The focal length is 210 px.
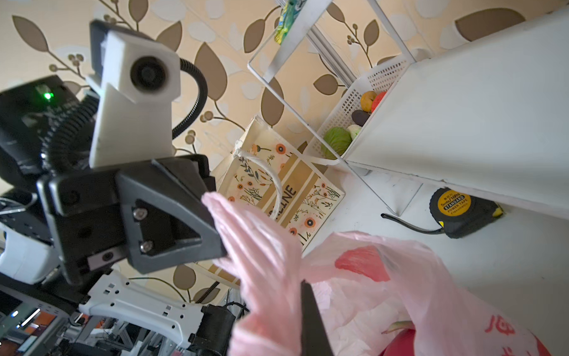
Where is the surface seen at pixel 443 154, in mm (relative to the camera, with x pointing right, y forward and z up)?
(155, 195, 21)

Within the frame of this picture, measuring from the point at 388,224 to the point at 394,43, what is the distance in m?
0.458

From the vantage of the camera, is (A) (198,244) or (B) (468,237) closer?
(A) (198,244)

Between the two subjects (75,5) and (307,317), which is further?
(75,5)

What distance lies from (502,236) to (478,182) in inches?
6.71

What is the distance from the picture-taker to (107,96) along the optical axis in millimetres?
134

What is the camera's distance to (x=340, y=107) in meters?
0.724

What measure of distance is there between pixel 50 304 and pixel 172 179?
402 mm

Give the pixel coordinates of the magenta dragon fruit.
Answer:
[403, 346]

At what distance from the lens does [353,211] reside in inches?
19.68

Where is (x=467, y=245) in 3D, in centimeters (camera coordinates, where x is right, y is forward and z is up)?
(25.2, 27.5, -8.7)

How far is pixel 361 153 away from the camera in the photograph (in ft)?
1.026

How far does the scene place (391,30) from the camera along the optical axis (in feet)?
1.073

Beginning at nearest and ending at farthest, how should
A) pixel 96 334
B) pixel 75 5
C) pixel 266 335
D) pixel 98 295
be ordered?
pixel 266 335
pixel 98 295
pixel 75 5
pixel 96 334

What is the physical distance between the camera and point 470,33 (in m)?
0.403

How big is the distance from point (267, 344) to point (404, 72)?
421 millimetres

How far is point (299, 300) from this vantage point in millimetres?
82

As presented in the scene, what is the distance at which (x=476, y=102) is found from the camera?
0.198 meters
